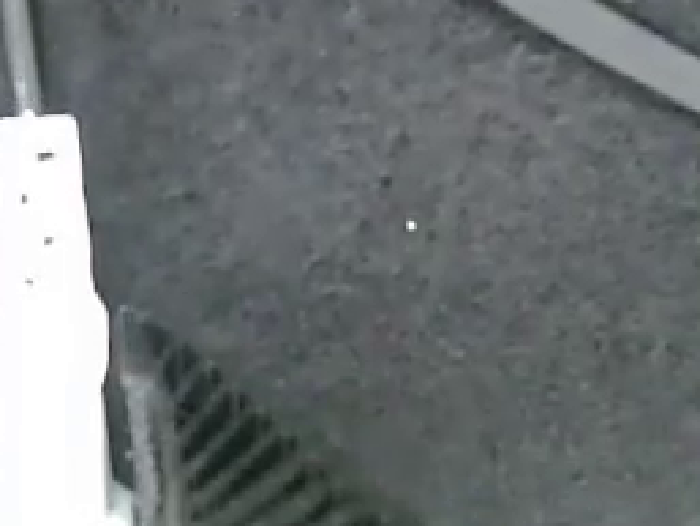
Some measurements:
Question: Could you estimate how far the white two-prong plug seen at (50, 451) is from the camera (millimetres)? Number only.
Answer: 115

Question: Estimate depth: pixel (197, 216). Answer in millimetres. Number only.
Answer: 125

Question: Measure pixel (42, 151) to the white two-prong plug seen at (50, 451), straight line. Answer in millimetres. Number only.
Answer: 29

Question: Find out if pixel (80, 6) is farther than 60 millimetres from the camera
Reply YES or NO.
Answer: YES.

